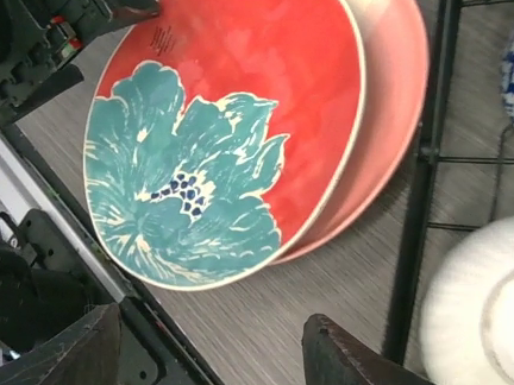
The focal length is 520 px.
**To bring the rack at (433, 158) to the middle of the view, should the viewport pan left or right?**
right

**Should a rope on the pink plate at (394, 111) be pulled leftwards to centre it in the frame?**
yes

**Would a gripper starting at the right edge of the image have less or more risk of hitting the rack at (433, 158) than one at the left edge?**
more

